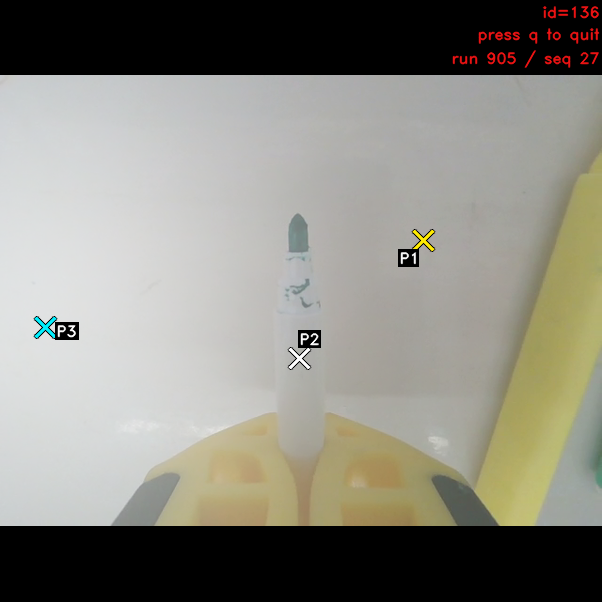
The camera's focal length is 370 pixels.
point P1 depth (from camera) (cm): 9.3
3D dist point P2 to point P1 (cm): 4.8
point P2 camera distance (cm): 6.6
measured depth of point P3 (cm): 10.7
